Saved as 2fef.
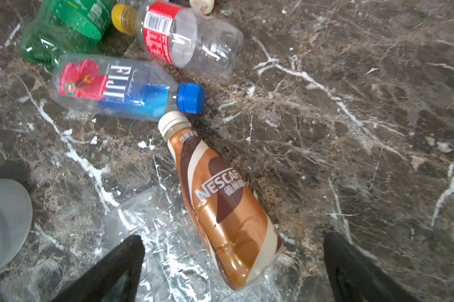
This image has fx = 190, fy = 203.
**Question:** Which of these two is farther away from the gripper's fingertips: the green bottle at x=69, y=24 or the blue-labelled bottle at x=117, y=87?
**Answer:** The green bottle.

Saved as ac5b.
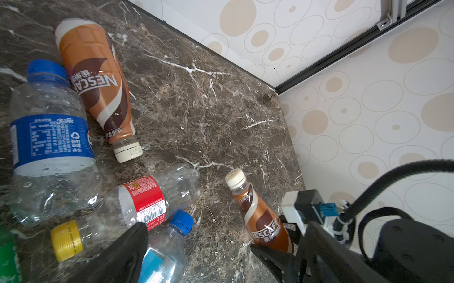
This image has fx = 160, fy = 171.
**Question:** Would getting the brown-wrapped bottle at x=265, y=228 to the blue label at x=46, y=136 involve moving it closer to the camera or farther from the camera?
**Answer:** Closer.

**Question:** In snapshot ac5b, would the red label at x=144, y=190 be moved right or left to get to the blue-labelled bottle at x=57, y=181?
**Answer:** Left.

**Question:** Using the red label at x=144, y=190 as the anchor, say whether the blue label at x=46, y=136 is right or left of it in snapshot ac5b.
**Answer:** Left.

